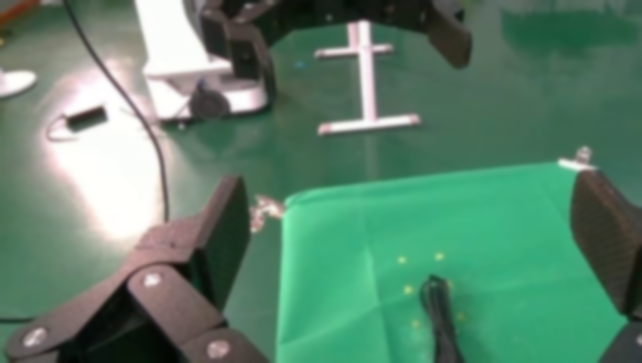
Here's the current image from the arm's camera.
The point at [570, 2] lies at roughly 2.9 m from the camera.
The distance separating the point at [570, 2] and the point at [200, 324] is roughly 3.4 m.
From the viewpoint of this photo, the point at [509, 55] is 2.3 m away.
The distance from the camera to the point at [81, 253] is 1.5 m.
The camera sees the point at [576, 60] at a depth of 2.2 m.
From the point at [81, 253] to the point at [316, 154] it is 0.8 m.
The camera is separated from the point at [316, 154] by 1.8 m.
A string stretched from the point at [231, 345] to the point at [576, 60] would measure 2.5 m.
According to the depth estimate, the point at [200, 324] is 0.1 m from the camera.
